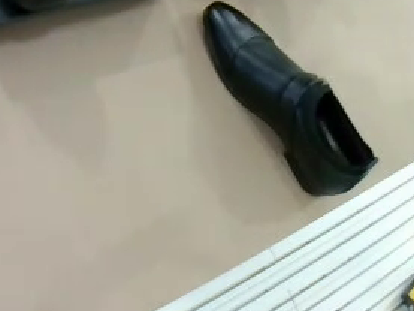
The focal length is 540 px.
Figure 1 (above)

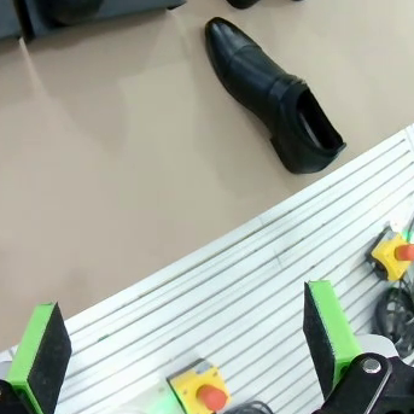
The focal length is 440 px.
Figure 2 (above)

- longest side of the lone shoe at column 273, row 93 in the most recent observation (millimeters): 270
